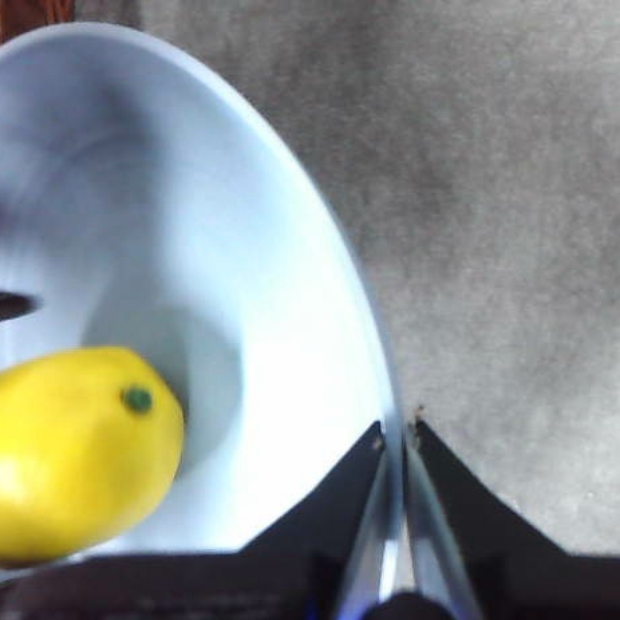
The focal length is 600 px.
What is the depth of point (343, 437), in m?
0.15
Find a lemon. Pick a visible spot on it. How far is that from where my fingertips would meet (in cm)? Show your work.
Where the fingertips would meet: at (402, 464), depth ≈ 12.3 cm
Lemon: at (72, 434), depth ≈ 15.8 cm
Forward = object depth - fingertip depth = 15.8 - 12.3 = 3.5 cm
Right of the fingertips ≈ -8.6 cm
Down from the fingertips ≈ 0.0 cm
Distance = √(forward² + right² + down²) = √(3.5² + (-8.6)² + 0.0²) = 9.3 cm
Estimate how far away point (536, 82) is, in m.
0.20
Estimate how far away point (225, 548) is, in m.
0.18
